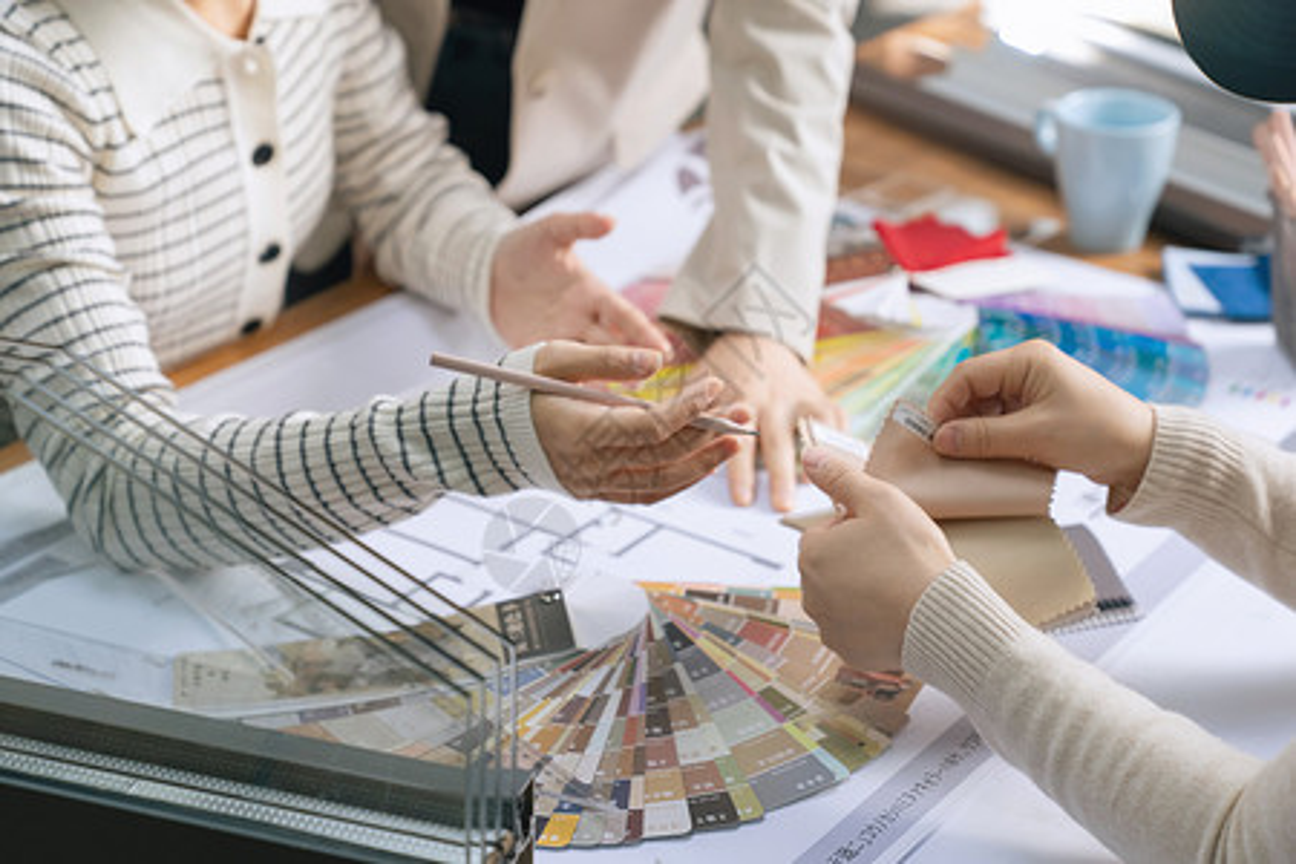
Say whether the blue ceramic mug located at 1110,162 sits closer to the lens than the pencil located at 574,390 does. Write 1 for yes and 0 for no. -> 0
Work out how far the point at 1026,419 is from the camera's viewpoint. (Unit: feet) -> 3.8
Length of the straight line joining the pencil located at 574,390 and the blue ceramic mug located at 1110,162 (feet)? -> 1.8
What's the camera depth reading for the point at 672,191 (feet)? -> 5.4
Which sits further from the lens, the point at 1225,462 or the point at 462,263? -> point at 462,263
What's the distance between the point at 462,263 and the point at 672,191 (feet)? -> 0.7
